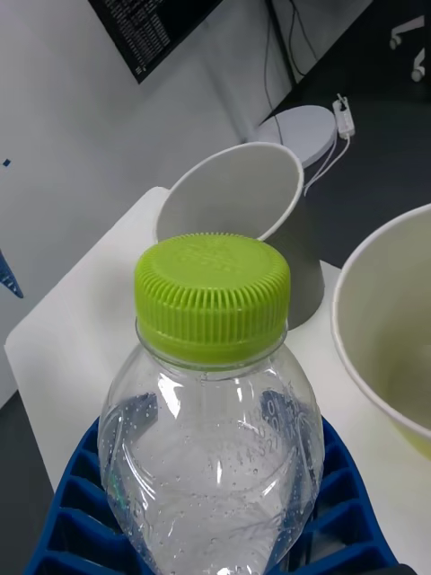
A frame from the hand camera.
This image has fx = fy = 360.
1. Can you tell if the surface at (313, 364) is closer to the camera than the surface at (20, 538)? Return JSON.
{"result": true}
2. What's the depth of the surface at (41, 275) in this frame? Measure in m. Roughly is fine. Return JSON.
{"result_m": 1.8}
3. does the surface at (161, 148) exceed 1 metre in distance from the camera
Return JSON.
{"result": true}
